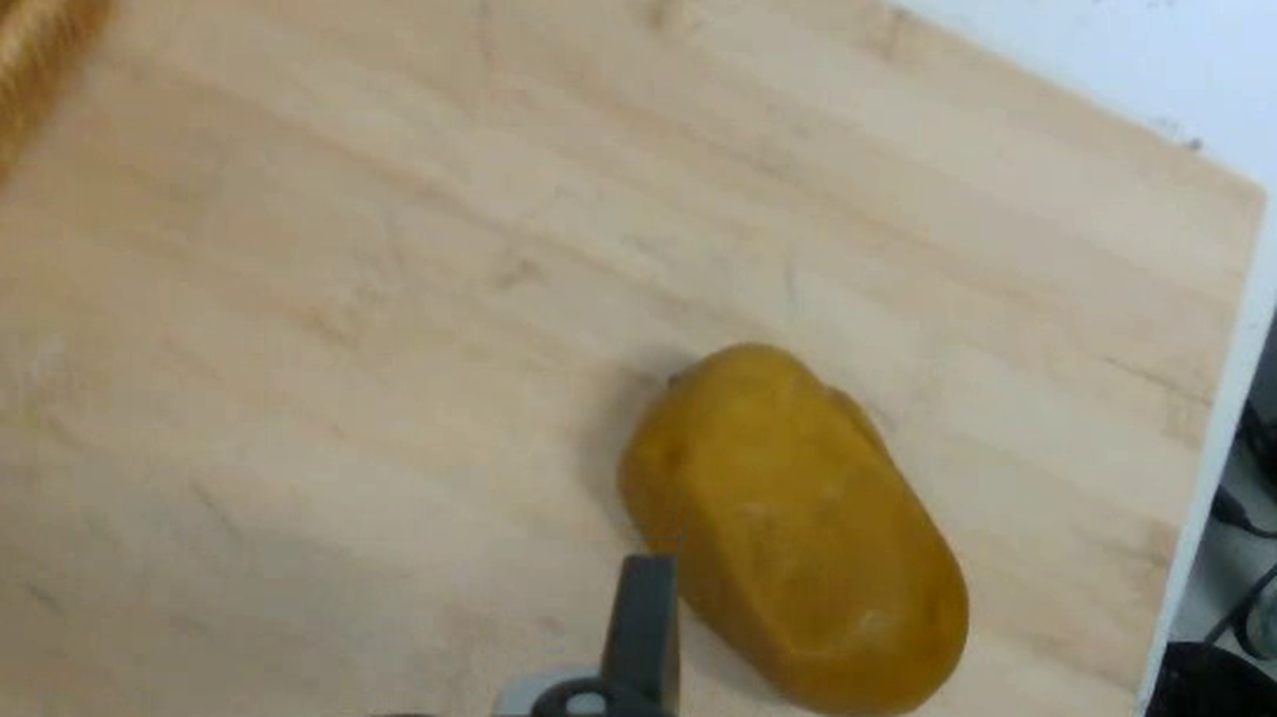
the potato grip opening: 2.2 inches
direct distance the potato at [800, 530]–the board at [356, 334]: 4.8 inches
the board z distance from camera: 13.5 inches
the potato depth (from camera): 12.0 inches
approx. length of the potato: 3.5 inches
